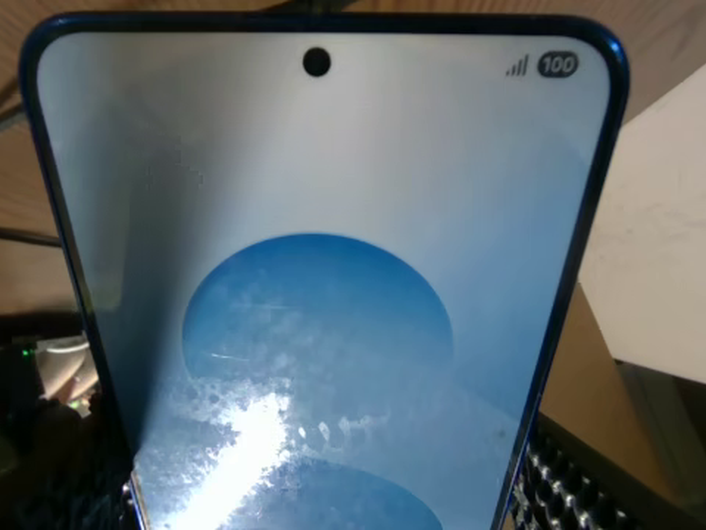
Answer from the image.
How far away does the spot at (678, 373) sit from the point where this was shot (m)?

approx. 0.747 m

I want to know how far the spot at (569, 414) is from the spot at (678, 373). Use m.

approx. 0.237 m

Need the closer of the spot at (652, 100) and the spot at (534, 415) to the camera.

the spot at (534, 415)

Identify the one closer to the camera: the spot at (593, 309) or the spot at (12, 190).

the spot at (12, 190)

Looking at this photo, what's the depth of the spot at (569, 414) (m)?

approx. 0.935 m

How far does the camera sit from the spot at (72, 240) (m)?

approx. 0.066 m

